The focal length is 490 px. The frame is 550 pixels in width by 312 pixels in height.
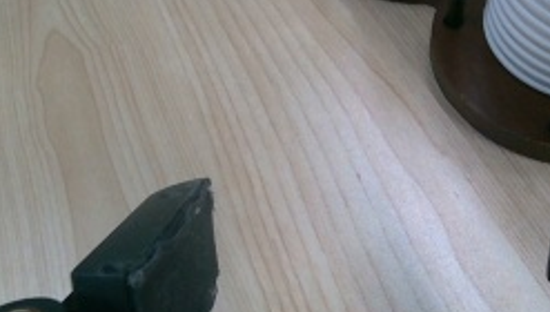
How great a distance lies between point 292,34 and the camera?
0.736 ft

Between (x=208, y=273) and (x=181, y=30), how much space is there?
0.542 feet

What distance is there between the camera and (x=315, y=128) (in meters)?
0.195

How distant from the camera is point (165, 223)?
8.2cm

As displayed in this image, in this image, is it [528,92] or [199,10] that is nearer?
[528,92]

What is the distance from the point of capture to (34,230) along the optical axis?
19.5 centimetres

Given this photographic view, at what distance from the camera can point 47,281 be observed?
0.183 metres

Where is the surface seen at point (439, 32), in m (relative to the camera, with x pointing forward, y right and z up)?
(0.196, 0.069, 0.051)

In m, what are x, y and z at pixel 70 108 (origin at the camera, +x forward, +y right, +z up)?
(0.224, -0.087, 0.020)

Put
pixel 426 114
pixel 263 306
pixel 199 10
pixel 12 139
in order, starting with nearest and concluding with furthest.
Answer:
pixel 263 306 < pixel 426 114 < pixel 12 139 < pixel 199 10

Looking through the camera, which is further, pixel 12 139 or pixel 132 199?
pixel 12 139

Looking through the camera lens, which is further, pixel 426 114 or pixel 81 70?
pixel 81 70

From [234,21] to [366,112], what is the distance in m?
0.082

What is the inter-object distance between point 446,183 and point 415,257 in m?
0.031

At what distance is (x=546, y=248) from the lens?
0.153 metres

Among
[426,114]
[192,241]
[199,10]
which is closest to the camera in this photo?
[192,241]

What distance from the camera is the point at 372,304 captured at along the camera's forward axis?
0.155m

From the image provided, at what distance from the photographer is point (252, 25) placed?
231 mm

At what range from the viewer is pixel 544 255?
15.2cm

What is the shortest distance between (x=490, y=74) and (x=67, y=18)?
200 mm

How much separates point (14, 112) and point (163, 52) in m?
0.068

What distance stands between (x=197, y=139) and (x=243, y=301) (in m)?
0.071

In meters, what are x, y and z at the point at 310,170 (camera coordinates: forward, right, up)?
(0.186, 0.014, -0.006)
